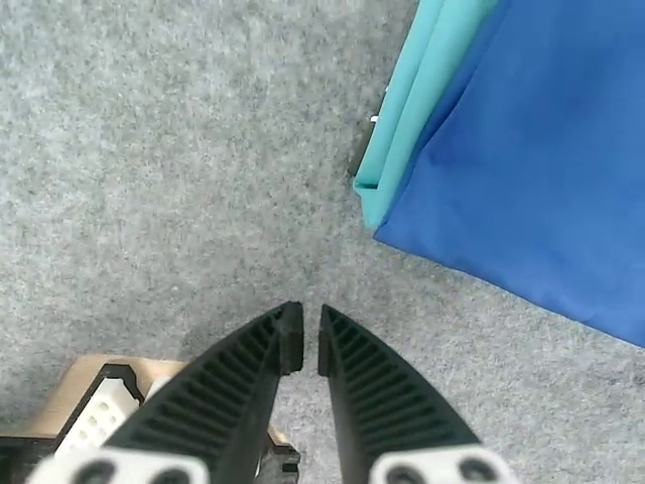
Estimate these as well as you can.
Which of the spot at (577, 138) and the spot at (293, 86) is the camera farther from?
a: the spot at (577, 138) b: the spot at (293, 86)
b: the spot at (293, 86)
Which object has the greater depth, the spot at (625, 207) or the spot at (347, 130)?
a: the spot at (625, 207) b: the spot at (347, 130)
b: the spot at (347, 130)
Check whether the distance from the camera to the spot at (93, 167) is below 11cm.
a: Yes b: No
b: No
